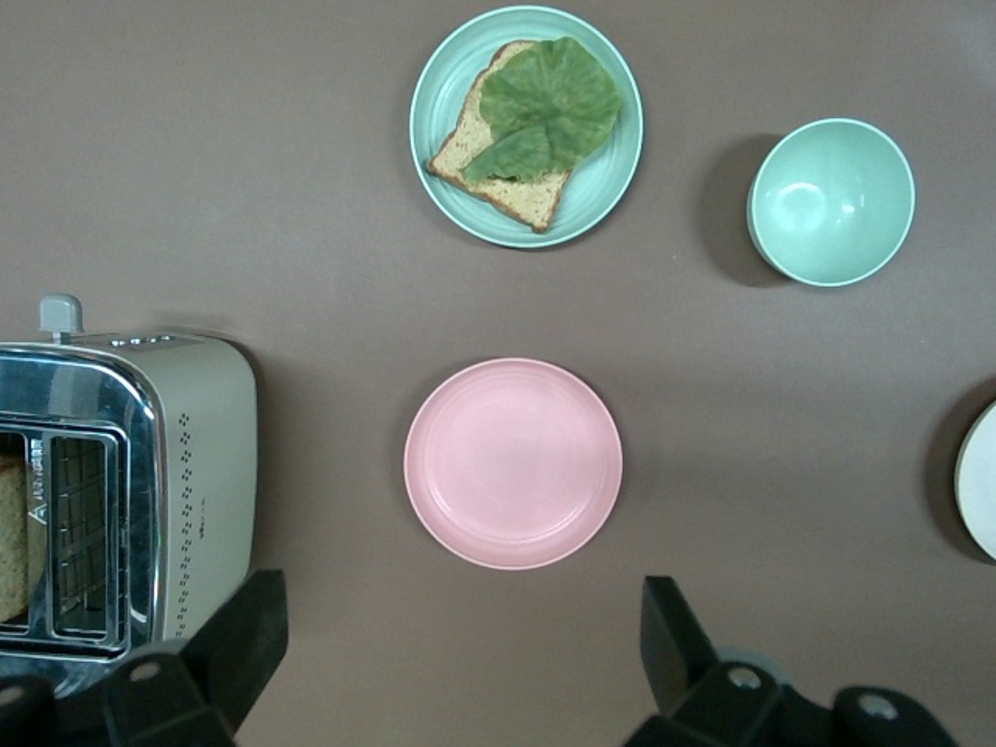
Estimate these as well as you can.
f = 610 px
I'd like to know the width of the pink plate seen at [514, 452].
19.9 centimetres.

